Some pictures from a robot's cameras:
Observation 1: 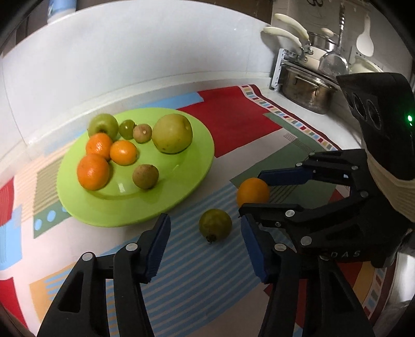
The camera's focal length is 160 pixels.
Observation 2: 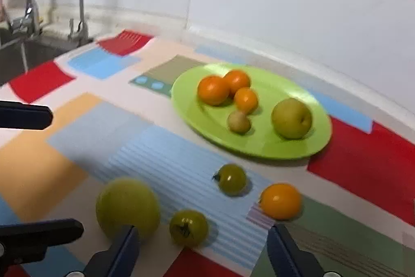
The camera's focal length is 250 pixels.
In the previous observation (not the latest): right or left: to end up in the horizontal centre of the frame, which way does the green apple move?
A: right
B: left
A: right
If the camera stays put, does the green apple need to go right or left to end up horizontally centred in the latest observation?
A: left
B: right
A: left
